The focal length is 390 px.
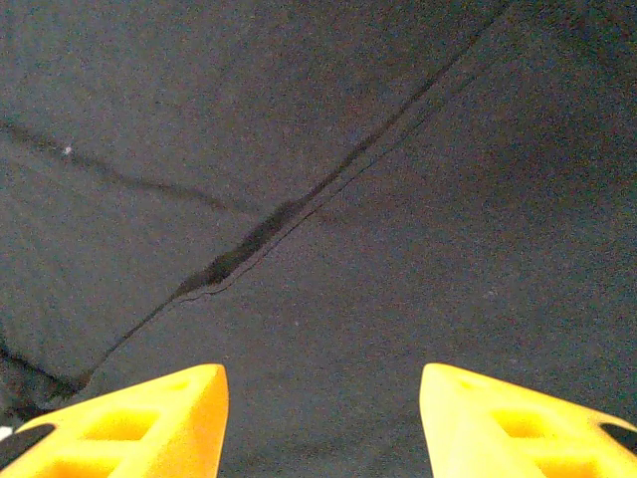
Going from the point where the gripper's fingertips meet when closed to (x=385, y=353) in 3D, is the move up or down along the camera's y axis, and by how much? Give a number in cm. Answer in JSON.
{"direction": "down", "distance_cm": 1.9}

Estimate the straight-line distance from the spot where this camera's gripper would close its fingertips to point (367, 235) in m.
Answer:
0.080

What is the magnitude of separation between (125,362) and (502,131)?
0.302m

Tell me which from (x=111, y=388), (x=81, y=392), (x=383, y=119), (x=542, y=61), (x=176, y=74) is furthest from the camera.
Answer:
(x=81, y=392)

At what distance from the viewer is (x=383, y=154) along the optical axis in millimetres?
148

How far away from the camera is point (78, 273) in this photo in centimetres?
28.6

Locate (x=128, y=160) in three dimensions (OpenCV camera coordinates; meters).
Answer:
(-0.109, -0.042, 0.217)

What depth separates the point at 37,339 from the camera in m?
0.364

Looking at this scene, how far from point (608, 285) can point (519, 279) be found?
0.087ft

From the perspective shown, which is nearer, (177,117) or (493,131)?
(493,131)

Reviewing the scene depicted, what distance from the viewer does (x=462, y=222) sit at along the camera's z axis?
14.2 cm

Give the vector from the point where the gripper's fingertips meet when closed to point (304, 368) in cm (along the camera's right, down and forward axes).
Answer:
(-1.0, 3.6, 11.4)

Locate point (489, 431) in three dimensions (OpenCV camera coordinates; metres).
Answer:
(0.026, 0.031, 0.061)

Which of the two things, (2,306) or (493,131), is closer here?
(493,131)

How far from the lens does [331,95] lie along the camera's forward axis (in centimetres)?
14.9

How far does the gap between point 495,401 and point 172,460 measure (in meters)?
0.057

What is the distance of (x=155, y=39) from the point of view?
0.179 metres

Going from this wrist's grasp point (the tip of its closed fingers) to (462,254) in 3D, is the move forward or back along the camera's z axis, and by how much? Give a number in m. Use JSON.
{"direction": "forward", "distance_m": 0.053}

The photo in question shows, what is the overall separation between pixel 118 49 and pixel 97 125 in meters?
0.049

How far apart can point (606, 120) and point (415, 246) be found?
0.073 meters

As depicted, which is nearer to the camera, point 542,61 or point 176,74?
point 542,61

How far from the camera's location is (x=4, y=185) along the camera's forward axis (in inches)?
11.56

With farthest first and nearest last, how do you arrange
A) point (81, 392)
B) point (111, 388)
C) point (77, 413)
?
point (81, 392) → point (111, 388) → point (77, 413)

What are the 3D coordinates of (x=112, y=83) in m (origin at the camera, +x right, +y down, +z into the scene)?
(-0.110, -0.080, 0.202)

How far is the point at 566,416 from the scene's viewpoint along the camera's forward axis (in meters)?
0.065

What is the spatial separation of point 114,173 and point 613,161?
0.237m

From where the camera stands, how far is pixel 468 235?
0.469 ft
